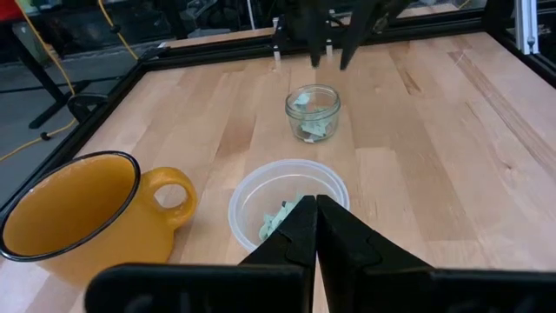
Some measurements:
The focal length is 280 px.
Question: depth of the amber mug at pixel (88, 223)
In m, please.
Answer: Around 0.28m.

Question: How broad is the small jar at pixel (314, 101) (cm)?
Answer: Around 7cm.

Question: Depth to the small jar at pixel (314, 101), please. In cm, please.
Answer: Around 38cm.

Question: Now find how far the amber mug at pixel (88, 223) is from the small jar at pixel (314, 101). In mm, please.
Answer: Around 297mm.

